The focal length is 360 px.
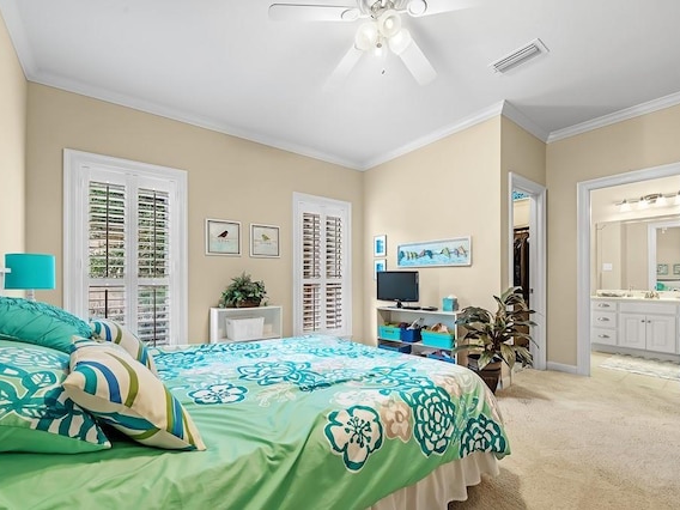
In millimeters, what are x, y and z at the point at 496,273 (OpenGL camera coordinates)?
(1566, -187, -3661)

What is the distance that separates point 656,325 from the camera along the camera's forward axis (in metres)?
4.89

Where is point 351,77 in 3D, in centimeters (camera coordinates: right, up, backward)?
(9, 154, -309)

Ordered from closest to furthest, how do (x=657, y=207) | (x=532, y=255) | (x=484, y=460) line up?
(x=484, y=460), (x=532, y=255), (x=657, y=207)

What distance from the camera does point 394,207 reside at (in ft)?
15.9

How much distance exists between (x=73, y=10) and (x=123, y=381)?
259 centimetres

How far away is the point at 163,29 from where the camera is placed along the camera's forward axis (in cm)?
243

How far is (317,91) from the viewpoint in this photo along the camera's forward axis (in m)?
3.28

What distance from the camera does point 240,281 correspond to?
3831 mm

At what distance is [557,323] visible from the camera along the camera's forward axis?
424 cm

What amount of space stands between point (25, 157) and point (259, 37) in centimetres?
216

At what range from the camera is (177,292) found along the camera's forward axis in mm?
3534

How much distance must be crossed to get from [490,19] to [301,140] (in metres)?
2.48

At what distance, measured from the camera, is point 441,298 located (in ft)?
13.7

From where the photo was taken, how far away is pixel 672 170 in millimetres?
3516

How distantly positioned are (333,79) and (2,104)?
2190 millimetres

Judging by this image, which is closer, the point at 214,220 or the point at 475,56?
the point at 475,56

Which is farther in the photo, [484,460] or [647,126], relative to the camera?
[647,126]

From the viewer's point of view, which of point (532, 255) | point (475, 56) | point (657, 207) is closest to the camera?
point (475, 56)

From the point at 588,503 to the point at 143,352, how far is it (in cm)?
233

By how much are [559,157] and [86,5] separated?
4.71m

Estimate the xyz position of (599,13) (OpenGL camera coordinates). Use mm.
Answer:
(1685, 1574, -2402)

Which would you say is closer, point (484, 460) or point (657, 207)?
point (484, 460)
